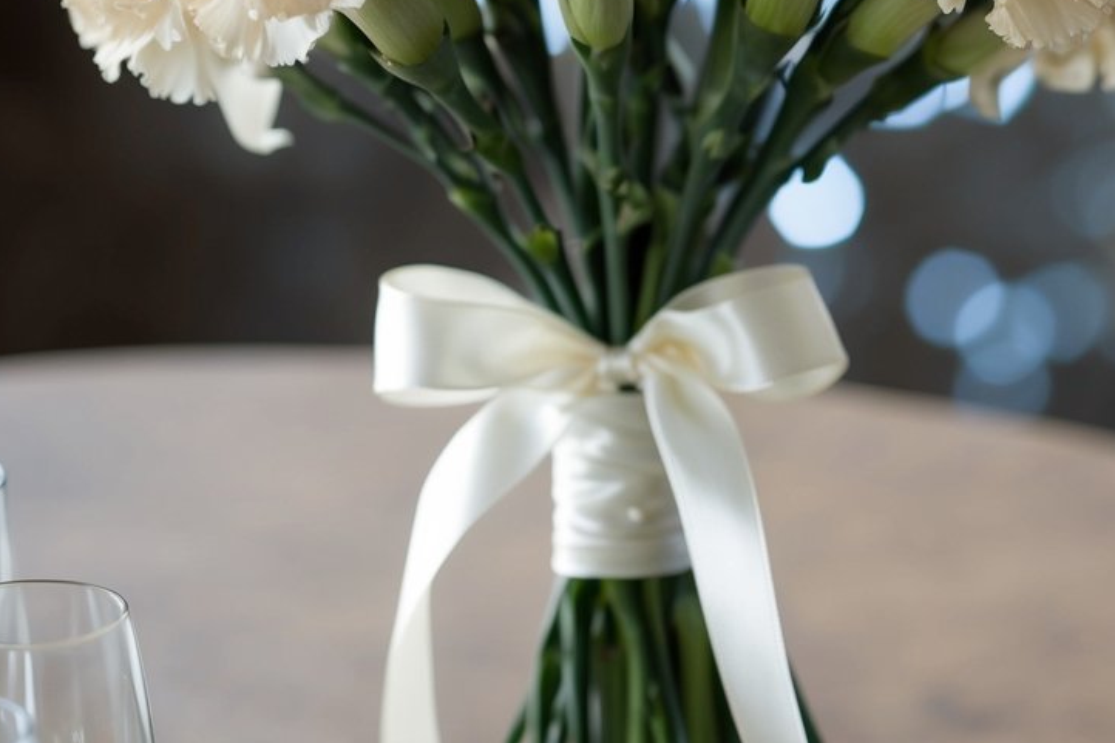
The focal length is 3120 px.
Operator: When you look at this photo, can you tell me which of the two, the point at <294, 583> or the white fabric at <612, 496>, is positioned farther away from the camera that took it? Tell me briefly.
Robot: Looks like the point at <294, 583>.
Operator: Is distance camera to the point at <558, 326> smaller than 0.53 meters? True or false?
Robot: false
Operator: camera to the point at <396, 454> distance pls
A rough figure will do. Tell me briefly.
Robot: Depth: 1.11 meters.
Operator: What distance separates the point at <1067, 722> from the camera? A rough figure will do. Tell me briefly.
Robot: About 0.90 meters.
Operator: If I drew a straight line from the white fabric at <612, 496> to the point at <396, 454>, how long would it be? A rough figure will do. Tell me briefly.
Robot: The distance is about 0.34 meters.
